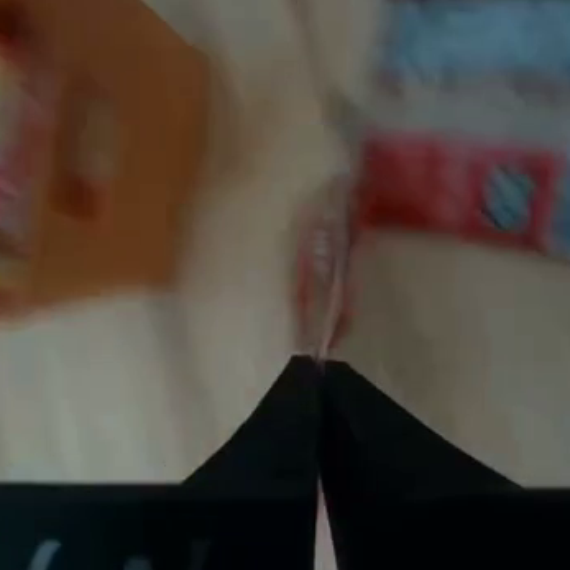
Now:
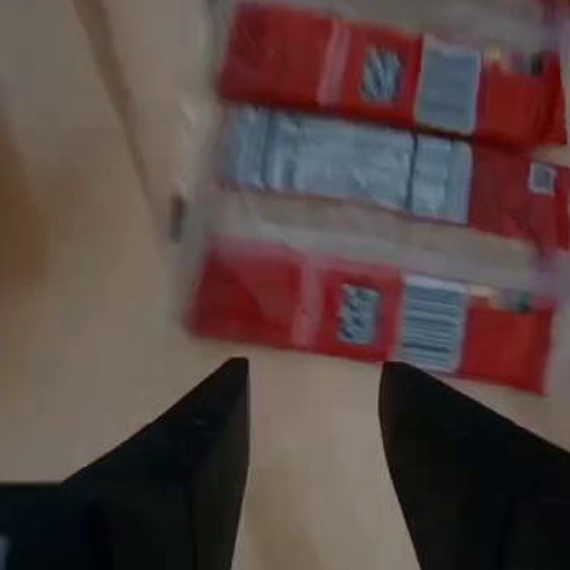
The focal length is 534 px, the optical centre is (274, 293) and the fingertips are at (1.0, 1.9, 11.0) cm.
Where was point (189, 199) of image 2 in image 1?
[354, 101]
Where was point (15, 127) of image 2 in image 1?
[227, 54]
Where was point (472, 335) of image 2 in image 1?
out of view
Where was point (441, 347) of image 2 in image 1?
out of view
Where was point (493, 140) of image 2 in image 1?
out of view
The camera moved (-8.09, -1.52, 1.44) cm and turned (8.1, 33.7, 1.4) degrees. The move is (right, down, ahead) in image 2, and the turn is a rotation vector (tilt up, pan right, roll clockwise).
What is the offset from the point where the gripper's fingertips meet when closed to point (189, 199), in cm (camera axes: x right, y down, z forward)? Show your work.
Match in image 1: (354, 101)
Lens distortion: small
Without the rotation = (354, 101) rotated by (-8.1, -33.7, -1.4) degrees = (22, 173)
Parallax in x = 22 - 189 = -167 px
Pixels from centre = 22 - 274 = -252 px
Depth = (focal length * move right - pixels from centre * move ahead) / parallax = (534 * (-8.09) - (-252) * 1.44) / (-167) = (-4320.06 - (-362.88)) / (-167) = -3957.18 / (-167) = 23.7 cm
Right of the camera = (x - centre x) * depth / focal length = (189 - 274) * 23.7 / 534 = -3.8 cm
Down from the camera = (y - centre y) * depth / focal length = (199 - 293) * 23.7 / 534 = -4.2 cm
From the fingertips = (right, down, depth) - fingertips = (-3.8, -4.2, 23.7) - (1.0, 1.9, 11.0) = (-4.8, -6.1, 12.7) cm
Between the fingers? no
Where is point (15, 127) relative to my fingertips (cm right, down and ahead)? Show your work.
Match in image 1: (227, 54)
Lens distortion: small
Without the rotation = (227, 54) rotated by (-8.1, -33.7, -1.4) degrees = (-146, 97)
Parallax in x = -146 - 15 = -161 px
Pixels from centre = -146 - 274 = -420 px
Depth = (focal length * move right - pixels from centre * move ahead) / parallax = (534 * (-8.09) - (-420) * 1.44) / (-161) = (-4320.06 - (-604.8)) / (-161) = -3715.26 / (-161) = 23.1 cm
Right of the camera: about -11.3 cm
Down from the camera: about -7.3 cm
From the fingertips = (right, down, depth) - fingertips = (-11.3, -7.3, 23.1) - (1.0, 1.9, 11.0) = (-12.3, -9.2, 12.1) cm
Between the fingers? no
